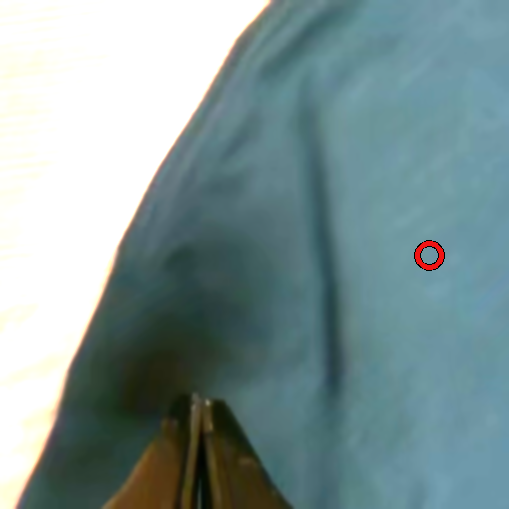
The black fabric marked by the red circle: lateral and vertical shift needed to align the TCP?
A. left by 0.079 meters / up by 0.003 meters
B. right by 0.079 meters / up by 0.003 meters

B

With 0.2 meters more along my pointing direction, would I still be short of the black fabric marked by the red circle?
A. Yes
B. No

B

